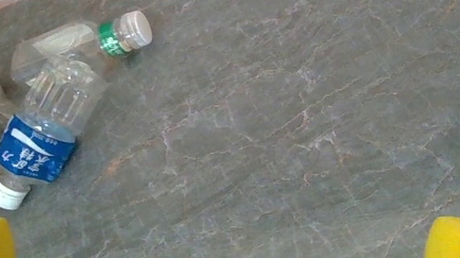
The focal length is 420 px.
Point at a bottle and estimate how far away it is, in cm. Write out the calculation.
Pixel: (87, 41)
Endpoints: (11, 62), (150, 37)
Size in the image = √((150 - 11)² + (62 - 37)²) = 141 px
Actual size ≈ 16.6 cm
Distance = focal length · actual size / size in the image = 420 · 16.6 / 141 = 49.4 cm
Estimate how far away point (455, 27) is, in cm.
35.5
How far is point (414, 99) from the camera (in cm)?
33.4
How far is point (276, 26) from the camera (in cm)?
43.1
